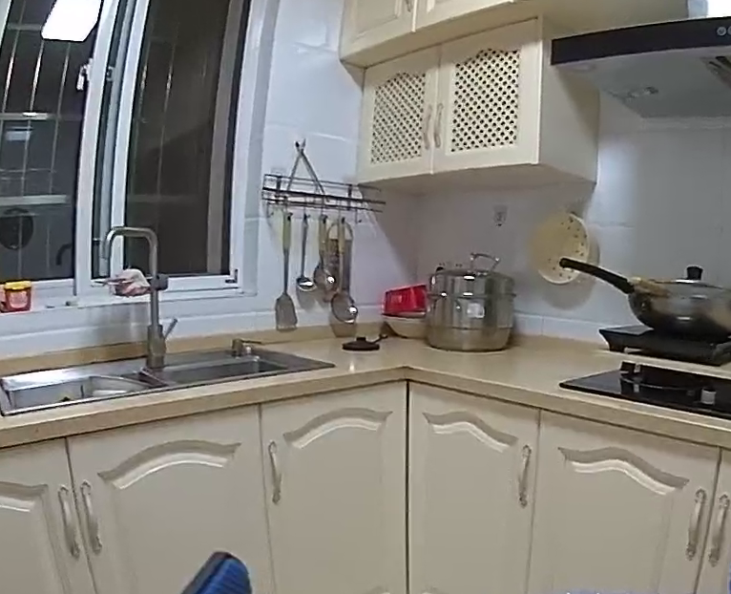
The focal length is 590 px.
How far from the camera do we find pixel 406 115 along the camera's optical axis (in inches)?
75.40

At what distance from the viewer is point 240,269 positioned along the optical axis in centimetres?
189.0

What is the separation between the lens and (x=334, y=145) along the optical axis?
2.037 metres

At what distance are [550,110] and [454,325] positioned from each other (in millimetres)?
700

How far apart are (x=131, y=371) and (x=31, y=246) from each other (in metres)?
0.542

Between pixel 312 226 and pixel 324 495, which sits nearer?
pixel 324 495

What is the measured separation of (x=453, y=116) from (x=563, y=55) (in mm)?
540

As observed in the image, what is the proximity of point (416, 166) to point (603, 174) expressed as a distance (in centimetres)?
58.9

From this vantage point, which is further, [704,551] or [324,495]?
[324,495]

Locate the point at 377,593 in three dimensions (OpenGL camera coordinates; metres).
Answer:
(0.008, -0.804, -1.468)

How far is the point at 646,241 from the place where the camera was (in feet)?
5.120

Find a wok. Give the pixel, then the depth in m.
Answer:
(684, 305), 1.154 m

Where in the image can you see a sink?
(148, 376)

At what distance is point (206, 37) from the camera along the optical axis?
5.848 feet

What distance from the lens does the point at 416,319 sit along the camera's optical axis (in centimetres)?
199.0

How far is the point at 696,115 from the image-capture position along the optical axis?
1.422m

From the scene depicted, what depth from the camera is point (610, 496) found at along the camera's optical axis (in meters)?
1.055

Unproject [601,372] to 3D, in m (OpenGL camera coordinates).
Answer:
(0.588, -0.183, -1.376)

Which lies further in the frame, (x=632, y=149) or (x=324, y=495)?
(x=632, y=149)
